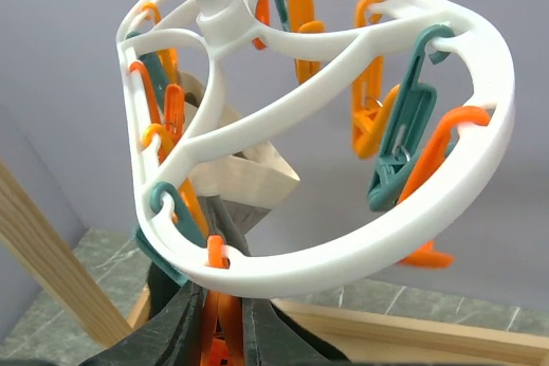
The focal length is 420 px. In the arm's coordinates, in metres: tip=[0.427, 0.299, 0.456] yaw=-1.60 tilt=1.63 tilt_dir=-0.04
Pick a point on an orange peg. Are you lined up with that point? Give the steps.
Orange peg: at (221, 357)
Going straight down, the gripper lands at: (223, 289)
Gap right in the image ≈ -0.002 m
Gap up in the image ≈ -0.021 m
Image right, in the arm's axes = (cos(yaw), sin(yaw)) = (cos(-1.60), sin(-1.60)) = (-0.029, -1.000)
Image up, in the arm's axes = (-sin(yaw), cos(yaw)) = (1.000, -0.029)
Move = gap right · image right + gap up · image up = -0.002 · (-0.029, -1.000) + (-0.021) · (1.000, -0.029) = (-0.021, 0.003) m
Target = tip + move = (0.427, 0.299) + (-0.021, 0.003) = (0.406, 0.302) m
Distance to move = √((-0.021)² + 0.003²) = 0.021 m
Lined up (within 0.02 m)? 0.021 ≥ 0.02, so no
